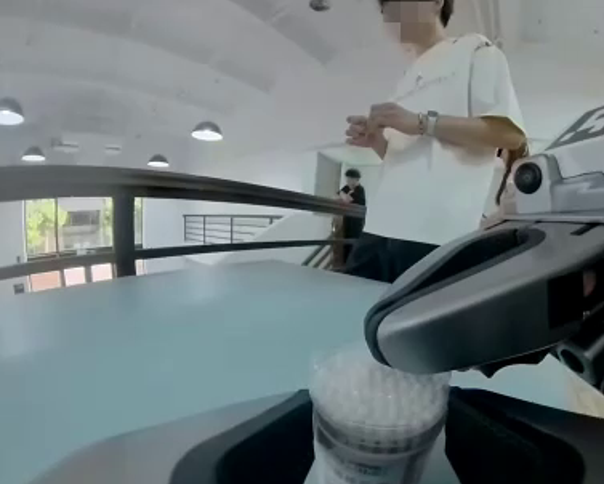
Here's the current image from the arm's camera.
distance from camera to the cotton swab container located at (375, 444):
6 cm.
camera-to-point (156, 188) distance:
73 cm.
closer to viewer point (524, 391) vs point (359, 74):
Point (524, 391).
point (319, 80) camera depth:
402 cm.
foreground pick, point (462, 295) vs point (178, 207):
Point (462, 295).
